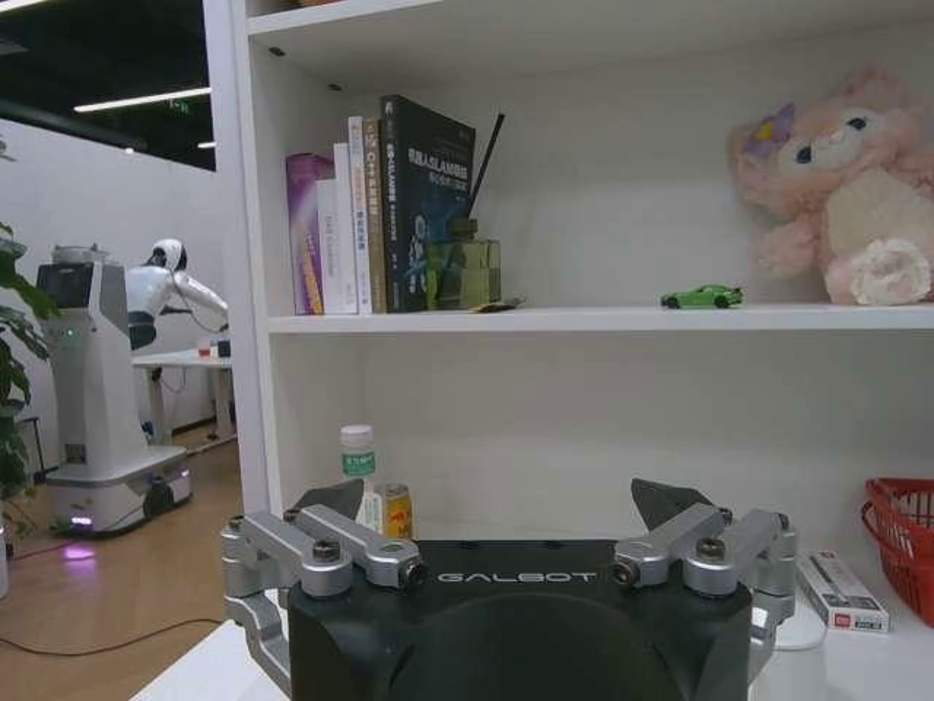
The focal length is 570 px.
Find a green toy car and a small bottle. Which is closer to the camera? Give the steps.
Green toy car: pixel (708, 295), depth ≈ 59.7 cm
Small bottle: pixel (358, 456), depth ≈ 71.3 cm
Compare the depths: 59.7 < 71.3
Closer to the camera: green toy car
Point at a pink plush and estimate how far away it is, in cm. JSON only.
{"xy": [838, 167], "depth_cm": 62.3}
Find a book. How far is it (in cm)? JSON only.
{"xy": [426, 146], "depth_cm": 73.2}
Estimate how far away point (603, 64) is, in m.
0.770
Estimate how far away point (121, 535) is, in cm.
270.8
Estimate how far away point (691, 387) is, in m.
0.795
